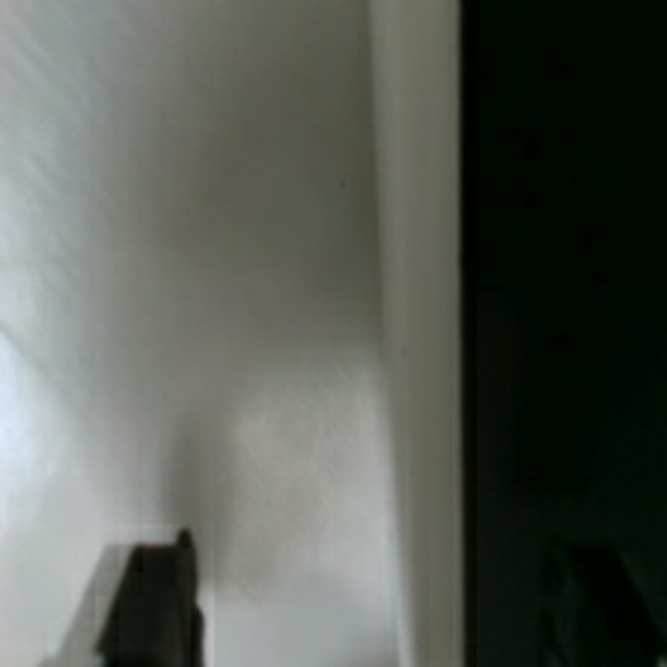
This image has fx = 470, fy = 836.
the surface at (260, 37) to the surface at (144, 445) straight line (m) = 0.047
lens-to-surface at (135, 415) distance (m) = 0.087
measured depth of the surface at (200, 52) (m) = 0.074
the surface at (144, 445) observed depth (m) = 0.088
